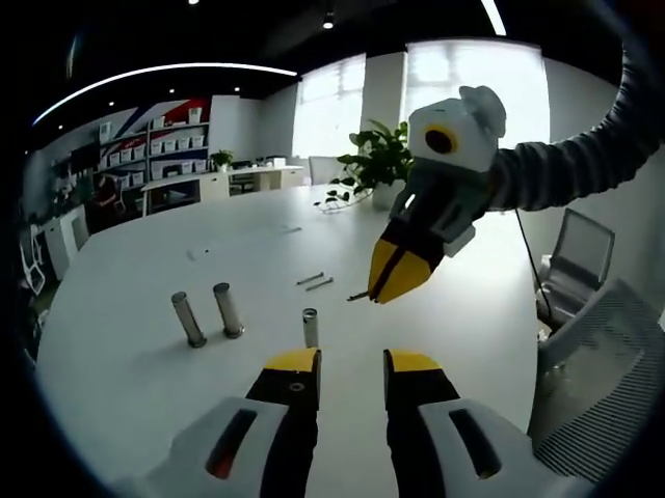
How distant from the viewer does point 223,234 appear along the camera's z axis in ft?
1.636

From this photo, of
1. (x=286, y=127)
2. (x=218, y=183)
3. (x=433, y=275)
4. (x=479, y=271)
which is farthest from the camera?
(x=286, y=127)

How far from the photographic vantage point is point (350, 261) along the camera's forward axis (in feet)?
1.377

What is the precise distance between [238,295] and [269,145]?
5224 millimetres

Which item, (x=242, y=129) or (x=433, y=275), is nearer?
(x=433, y=275)

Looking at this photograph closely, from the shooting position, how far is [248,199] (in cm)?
89.8

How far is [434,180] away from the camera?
0.183 m

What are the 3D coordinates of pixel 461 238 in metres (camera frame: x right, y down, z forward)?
(0.090, -0.013, 0.155)

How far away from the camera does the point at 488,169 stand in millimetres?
138

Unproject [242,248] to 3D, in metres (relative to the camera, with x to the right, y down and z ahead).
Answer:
(-0.224, -0.012, 0.434)

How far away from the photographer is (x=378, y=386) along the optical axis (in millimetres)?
183

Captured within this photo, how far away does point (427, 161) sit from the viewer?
0.571ft

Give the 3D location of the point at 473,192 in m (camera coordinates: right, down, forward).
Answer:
(0.107, -0.053, 0.160)

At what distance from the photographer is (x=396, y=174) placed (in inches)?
28.07

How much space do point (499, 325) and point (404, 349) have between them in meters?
0.168

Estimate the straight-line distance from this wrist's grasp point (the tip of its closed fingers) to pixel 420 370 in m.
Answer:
0.045

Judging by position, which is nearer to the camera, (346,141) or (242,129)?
(346,141)

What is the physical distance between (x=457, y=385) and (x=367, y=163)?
74.1 centimetres

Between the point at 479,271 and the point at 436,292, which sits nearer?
the point at 436,292

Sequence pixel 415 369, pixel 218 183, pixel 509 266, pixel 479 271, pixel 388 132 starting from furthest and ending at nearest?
pixel 218 183, pixel 388 132, pixel 509 266, pixel 479 271, pixel 415 369

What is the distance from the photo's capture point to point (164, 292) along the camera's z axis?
0.862 feet

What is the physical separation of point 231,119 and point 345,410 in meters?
5.730

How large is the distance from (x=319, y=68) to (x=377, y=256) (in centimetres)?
452.4

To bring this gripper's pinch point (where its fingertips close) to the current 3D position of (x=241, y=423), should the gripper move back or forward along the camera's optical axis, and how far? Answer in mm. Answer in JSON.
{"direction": "back", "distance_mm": 70}

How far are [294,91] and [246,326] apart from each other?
16.121ft

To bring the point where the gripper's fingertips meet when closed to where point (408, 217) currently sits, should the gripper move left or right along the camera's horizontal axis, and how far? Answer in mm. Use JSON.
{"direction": "right", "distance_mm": 49}

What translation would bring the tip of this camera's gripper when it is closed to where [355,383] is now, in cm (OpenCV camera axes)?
(0.5, 6.6, 7.0)
